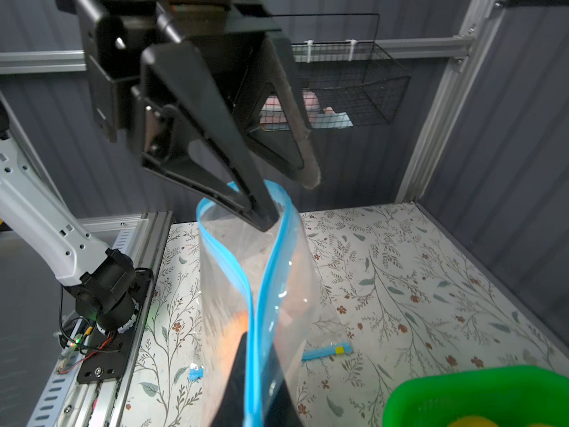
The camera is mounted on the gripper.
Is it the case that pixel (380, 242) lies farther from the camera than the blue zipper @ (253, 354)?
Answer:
Yes.
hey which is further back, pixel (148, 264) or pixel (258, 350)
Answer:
pixel (148, 264)
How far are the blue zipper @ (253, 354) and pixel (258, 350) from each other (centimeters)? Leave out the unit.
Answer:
0.2
